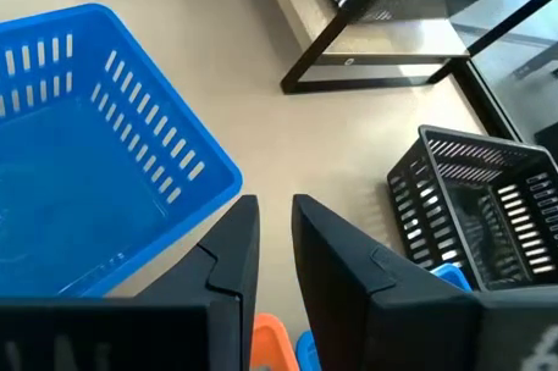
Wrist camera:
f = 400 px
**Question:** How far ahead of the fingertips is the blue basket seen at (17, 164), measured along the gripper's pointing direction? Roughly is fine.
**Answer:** 8 centimeters

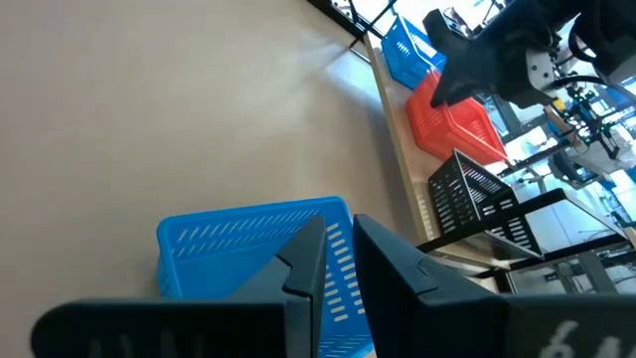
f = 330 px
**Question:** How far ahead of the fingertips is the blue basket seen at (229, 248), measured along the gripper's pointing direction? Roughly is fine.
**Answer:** 11 centimeters

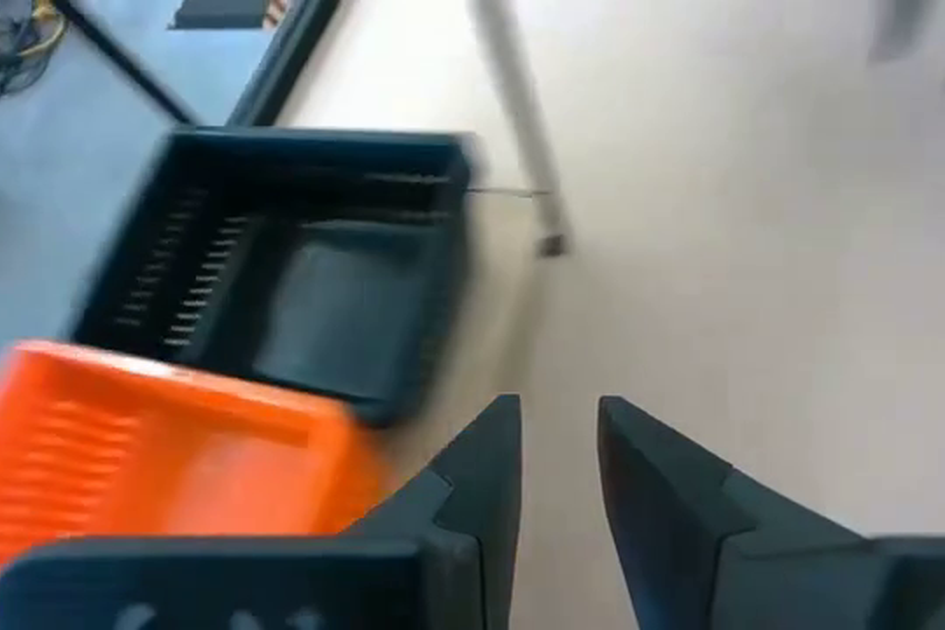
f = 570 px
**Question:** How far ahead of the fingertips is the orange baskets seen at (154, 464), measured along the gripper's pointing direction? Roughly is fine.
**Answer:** 15 centimeters

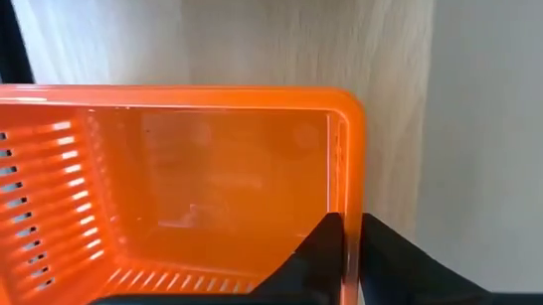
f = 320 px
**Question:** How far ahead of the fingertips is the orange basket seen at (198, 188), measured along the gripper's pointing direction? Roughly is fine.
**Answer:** 8 centimeters

